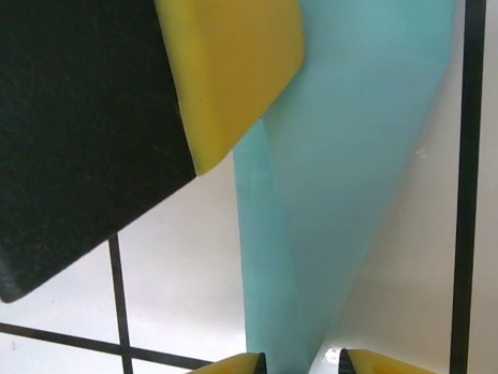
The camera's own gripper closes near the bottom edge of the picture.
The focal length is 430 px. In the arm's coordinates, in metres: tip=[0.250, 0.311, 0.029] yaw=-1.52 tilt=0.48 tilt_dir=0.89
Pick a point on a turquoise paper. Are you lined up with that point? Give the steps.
Turquoise paper: pixel (319, 168)
Spot straight below the gripper: (326, 340)
Offset right in the picture ≈ -0.001 m
Offset up in the picture ≈ 0.044 m
Picture right, in the arm's axes = (cos(yaw), sin(yaw)) = (cos(-1.52), sin(-1.52)) = (0.051, -0.999)
Picture up, in the arm's axes = (-sin(yaw), cos(yaw)) = (0.999, 0.051)
Move = offset right × picture right + offset up × picture up = -0.001 × (0.051, -0.999) + 0.044 × (0.999, 0.051) = (0.044, 0.003) m
Target = tip + move = (0.250, 0.311) + (0.044, 0.003) = (0.294, 0.314) m
Length of the move = √(0.044² + 0.003²) = 0.044 m
Lined up (within 0.02 m)? 0.044 ≥ 0.02, so no
